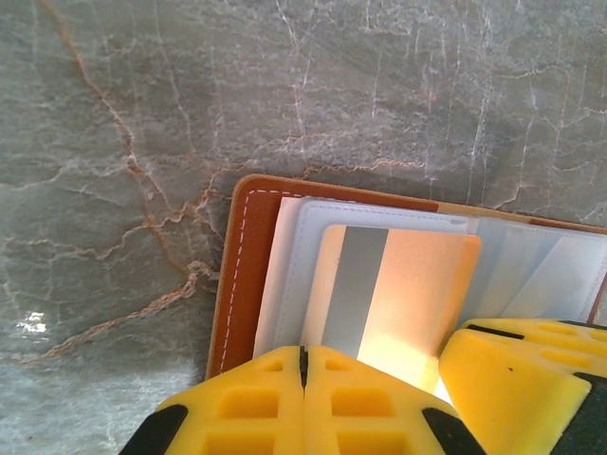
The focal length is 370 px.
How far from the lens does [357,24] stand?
8.7 centimetres

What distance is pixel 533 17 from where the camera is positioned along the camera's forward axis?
105mm

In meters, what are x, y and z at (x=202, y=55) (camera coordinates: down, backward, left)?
(-0.036, -0.077, 0.020)

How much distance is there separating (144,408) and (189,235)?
0.158ft

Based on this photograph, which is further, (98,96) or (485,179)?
(485,179)

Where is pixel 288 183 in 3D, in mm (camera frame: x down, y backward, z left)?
(-10, -84, 2)

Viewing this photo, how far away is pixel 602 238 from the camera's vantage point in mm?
135

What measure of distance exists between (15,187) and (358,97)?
0.253 ft

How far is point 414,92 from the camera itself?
0.10 metres

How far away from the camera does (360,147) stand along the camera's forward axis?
0.318 feet

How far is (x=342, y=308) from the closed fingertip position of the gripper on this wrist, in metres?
0.02

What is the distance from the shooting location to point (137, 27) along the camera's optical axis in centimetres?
7.1

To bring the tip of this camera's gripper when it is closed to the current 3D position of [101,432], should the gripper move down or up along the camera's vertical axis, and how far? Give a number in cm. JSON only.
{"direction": "down", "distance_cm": 1.7}

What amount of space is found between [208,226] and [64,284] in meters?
0.03

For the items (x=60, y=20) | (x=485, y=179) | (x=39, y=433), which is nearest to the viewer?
(x=60, y=20)

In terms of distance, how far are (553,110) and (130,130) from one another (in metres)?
0.12

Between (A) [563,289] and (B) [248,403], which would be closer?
(B) [248,403]

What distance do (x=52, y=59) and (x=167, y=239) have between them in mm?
41

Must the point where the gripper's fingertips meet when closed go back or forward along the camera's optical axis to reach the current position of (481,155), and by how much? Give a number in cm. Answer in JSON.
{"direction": "forward", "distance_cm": 2.0}

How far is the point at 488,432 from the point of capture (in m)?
0.09

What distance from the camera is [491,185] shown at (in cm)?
11.8

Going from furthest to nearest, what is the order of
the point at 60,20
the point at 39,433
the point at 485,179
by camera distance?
1. the point at 485,179
2. the point at 39,433
3. the point at 60,20

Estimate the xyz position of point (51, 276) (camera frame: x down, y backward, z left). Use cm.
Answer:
(1.0, -7.9, 5.3)

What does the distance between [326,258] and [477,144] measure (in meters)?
0.06

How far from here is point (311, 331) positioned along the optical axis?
94mm

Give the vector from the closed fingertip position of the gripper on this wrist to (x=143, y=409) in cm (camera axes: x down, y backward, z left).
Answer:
(1.2, -0.3, 4.2)

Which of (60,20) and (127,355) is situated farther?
(127,355)
